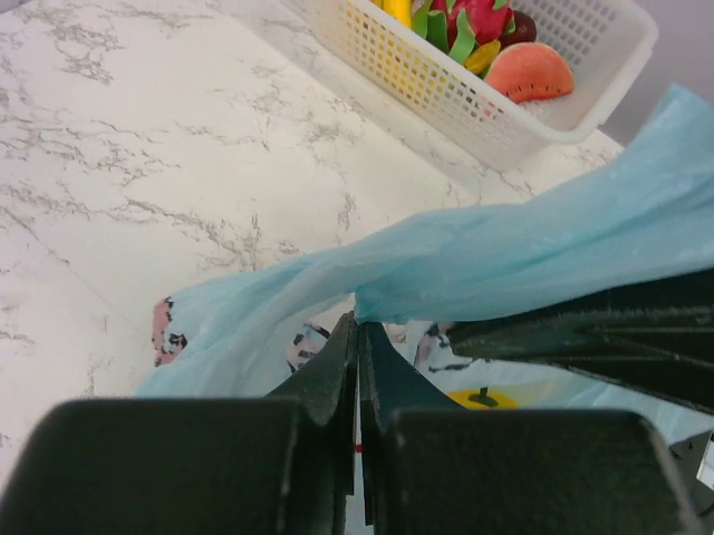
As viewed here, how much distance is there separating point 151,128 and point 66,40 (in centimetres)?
14.2

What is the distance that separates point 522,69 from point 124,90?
0.43 metres

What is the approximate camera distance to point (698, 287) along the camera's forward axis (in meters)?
0.08

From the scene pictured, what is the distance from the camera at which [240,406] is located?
0.03 m

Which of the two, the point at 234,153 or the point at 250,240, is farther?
the point at 234,153

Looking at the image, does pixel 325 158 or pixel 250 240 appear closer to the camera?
pixel 250 240

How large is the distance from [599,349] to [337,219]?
0.33 m

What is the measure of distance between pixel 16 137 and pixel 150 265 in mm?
180

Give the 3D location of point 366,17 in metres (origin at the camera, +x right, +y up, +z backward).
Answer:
(0.003, 0.238, -0.410)

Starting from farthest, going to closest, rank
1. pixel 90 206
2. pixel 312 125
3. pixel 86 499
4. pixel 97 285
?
1. pixel 312 125
2. pixel 90 206
3. pixel 97 285
4. pixel 86 499

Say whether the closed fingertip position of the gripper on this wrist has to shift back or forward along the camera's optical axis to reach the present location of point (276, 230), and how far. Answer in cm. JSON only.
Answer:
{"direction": "forward", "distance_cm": 25.5}

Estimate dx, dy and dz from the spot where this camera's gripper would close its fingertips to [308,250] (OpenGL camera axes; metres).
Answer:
(-0.049, 0.036, -0.252)

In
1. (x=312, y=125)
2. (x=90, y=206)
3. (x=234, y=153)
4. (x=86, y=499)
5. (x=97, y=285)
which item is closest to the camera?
(x=86, y=499)

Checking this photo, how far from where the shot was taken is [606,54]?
50.2cm

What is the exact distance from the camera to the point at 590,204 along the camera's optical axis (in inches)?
3.60

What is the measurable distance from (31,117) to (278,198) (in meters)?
0.24

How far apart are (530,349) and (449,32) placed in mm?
425

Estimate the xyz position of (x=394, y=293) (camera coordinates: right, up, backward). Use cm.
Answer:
(0.7, -0.6, -10.6)

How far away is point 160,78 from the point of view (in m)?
0.45

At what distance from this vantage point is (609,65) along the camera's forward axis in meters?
0.49

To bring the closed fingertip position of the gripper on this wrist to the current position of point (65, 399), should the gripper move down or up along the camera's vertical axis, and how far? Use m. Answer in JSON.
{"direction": "down", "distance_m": 0.078}

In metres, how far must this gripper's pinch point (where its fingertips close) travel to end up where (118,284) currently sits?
0.29

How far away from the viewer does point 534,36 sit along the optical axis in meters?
0.52

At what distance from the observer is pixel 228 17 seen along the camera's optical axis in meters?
0.50

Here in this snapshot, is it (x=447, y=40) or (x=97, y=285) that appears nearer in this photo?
(x=97, y=285)

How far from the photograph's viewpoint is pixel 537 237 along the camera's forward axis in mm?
96

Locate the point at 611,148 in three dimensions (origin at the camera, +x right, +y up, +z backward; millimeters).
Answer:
(303, 147, -529)
